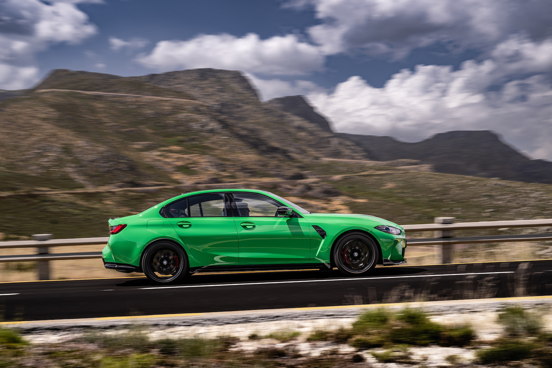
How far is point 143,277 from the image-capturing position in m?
8.95

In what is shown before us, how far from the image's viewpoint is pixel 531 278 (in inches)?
283

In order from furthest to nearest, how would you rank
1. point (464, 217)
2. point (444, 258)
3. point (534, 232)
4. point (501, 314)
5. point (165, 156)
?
1. point (165, 156)
2. point (464, 217)
3. point (534, 232)
4. point (444, 258)
5. point (501, 314)

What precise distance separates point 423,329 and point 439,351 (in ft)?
1.22

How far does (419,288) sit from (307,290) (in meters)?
1.55

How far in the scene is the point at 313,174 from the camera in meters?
76.8

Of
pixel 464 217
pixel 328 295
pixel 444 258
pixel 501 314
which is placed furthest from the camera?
pixel 464 217

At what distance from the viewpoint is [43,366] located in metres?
3.74

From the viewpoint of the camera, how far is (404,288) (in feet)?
21.6

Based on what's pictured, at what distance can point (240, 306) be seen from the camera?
231 inches

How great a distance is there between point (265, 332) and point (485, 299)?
2.47m

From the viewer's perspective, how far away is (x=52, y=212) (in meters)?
36.9

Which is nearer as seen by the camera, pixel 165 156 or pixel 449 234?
pixel 449 234

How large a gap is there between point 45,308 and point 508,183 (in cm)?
6554

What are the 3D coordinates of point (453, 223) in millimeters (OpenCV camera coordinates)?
(3640, 820, 9797)

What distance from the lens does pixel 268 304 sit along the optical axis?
593cm

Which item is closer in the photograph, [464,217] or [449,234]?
[449,234]

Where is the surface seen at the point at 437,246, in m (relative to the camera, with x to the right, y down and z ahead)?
(3.27, 1.26, 9.65)

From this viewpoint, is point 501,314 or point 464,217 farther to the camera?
point 464,217

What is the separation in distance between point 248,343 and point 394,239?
4.03 meters

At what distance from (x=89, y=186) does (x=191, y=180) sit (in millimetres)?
11654

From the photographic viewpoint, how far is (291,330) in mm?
4410

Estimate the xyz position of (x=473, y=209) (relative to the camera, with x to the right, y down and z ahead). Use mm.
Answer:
(20107, 2610, 48656)
